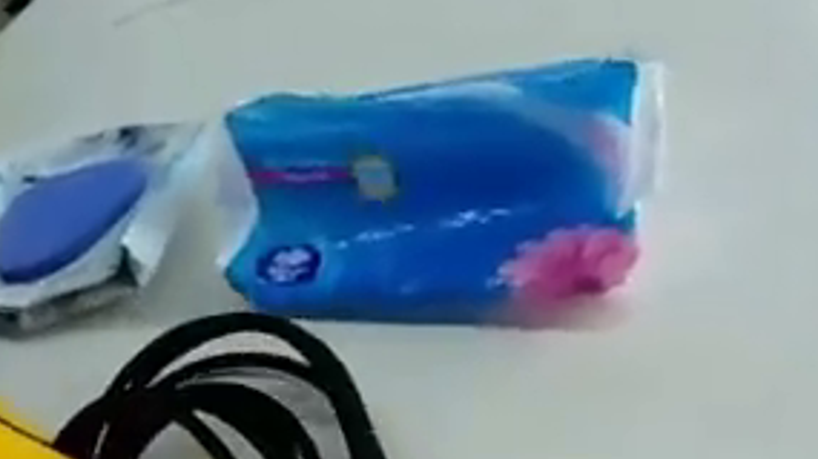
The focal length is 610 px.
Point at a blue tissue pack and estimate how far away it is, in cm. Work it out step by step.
Pixel: (446, 202)
Opposite edges: (442, 81), (442, 319)
Size in pixels = 319 - 81 = 238 px
True size ~ 7.2 cm
Depth = focal length * true size / size in pixels = 610 * 7.2 / 238 = 18.5 cm
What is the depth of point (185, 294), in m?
0.218
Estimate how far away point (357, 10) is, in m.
0.329
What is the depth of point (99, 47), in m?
0.492
